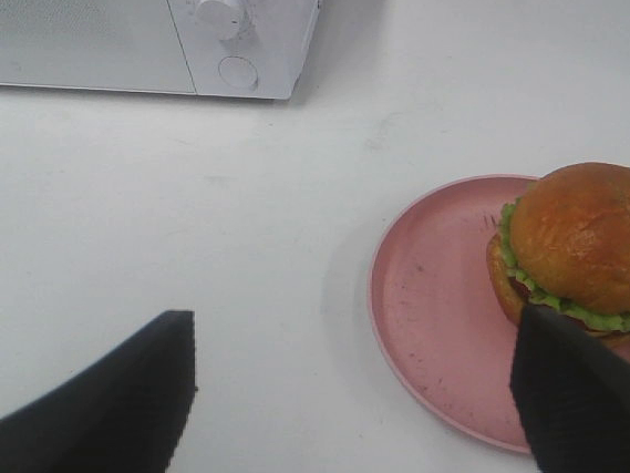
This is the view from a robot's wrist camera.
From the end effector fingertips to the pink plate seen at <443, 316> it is 28 cm.
